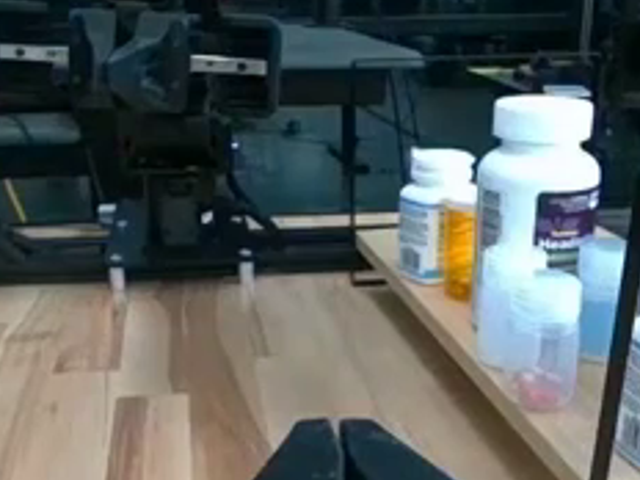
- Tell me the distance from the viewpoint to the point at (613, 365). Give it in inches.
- 13.2 inches
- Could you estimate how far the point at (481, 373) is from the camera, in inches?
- 18.6 inches
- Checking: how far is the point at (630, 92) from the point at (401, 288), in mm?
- 1999 millimetres
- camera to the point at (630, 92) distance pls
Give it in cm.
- 241.2 centimetres
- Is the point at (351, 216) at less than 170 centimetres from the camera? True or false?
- true
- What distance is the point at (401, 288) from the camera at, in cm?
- 60.6 centimetres
